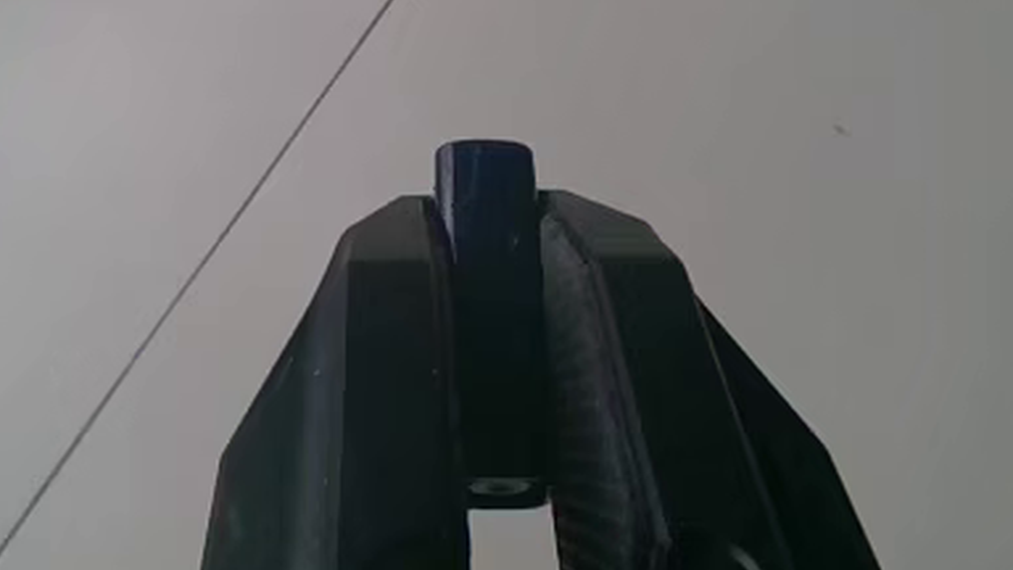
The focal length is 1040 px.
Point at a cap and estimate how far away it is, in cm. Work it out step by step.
Location: (486, 186)
Edge pixels: (485, 139), (501, 506)
Size in the image = √((501 - 485)² + (506 - 139)²) = 367 px
True size ≈ 3.2 cm
Depth = focal length · true size / size in the image = 1040 · 3.2 / 367 = 9.1 cm
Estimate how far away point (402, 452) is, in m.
0.064
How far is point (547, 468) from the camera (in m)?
0.083
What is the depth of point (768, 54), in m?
0.230
